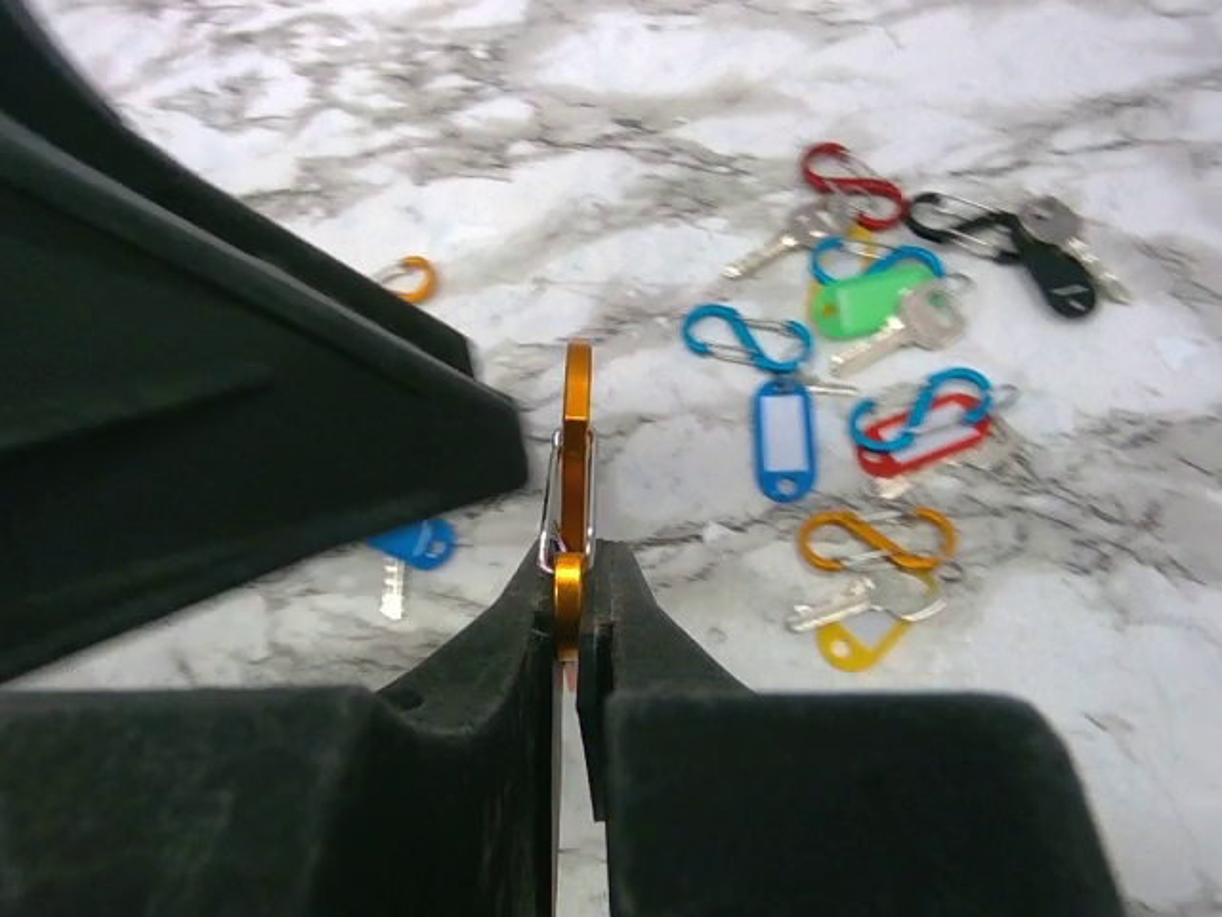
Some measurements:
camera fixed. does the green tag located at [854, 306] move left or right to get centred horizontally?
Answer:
left
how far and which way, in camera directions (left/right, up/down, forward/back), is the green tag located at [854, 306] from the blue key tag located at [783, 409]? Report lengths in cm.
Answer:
2.8cm to the right / 3.9cm up / 0.3cm forward
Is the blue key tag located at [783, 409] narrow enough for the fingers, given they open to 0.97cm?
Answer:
no
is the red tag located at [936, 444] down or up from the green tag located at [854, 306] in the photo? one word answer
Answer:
down
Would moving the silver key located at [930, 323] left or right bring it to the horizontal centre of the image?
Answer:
left
